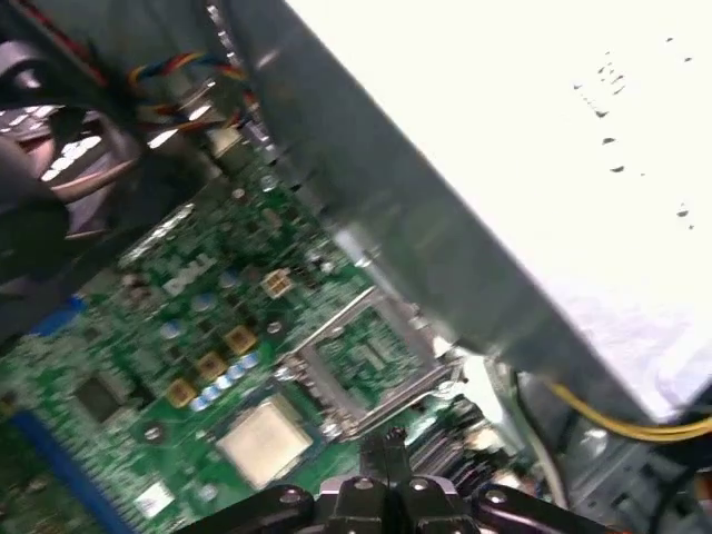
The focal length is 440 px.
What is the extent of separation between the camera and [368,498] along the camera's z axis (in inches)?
3.91

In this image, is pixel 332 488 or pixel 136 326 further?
pixel 136 326

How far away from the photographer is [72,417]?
8.05 inches

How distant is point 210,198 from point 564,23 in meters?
0.17

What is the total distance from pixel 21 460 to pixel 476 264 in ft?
0.67

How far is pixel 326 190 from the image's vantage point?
7.44 inches

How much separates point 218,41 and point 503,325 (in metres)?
0.12

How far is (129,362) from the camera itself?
207 mm

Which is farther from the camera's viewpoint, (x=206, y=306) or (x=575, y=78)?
(x=206, y=306)

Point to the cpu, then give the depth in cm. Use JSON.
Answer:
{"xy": [265, 442], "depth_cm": 20.4}

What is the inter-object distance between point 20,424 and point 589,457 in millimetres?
274

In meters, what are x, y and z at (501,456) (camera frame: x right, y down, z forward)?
(0.066, 0.082, 0.196)

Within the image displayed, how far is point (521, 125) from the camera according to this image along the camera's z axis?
0.08 metres

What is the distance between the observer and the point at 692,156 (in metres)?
0.08

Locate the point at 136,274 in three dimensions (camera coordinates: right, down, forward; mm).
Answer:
(-104, 1, 210)

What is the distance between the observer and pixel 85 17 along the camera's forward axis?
11.5cm

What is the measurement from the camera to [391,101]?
3.05 inches
